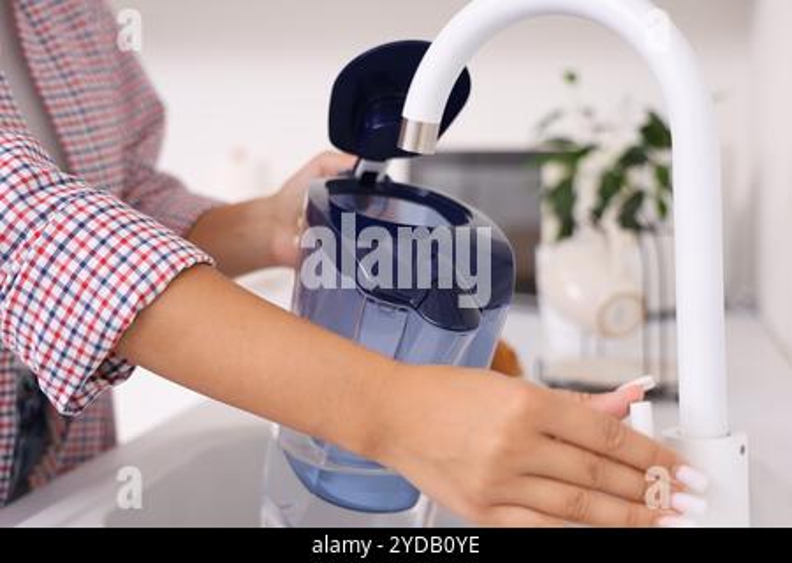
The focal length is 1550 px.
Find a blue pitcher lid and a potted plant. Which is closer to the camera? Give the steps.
Blue pitcher lid: pixel (382, 101), depth ≈ 105.3 cm
Potted plant: pixel (599, 213), depth ≈ 196.8 cm
Comparison: 105.3 < 196.8
Closer: blue pitcher lid
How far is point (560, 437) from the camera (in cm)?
84.2
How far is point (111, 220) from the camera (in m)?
0.906
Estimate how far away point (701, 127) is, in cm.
87.6
